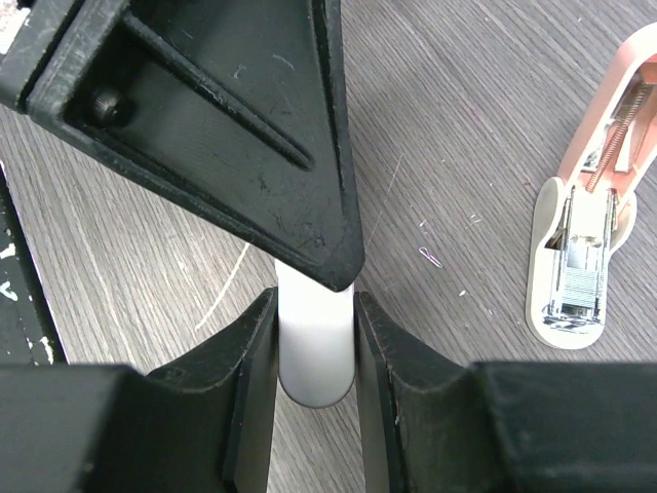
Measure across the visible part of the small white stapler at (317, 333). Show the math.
Physical size: about 2.1 cm
Edge pixels: (279, 334), (353, 333)
Size in pixels = sqrt((353 - 279)^2 + (334 - 333)^2) = 74 px
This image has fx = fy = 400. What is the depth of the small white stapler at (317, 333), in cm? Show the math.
Distance = focal length * physical size / size in pixels = 400 * 2.1 / 74 = 11.4 cm
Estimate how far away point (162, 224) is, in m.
0.196
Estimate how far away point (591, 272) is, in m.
0.150
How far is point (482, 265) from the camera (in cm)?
17.2
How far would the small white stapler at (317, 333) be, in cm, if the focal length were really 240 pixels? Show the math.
Distance = focal length * physical size / size in pixels = 240 * 2.1 / 74 = 6.8 cm
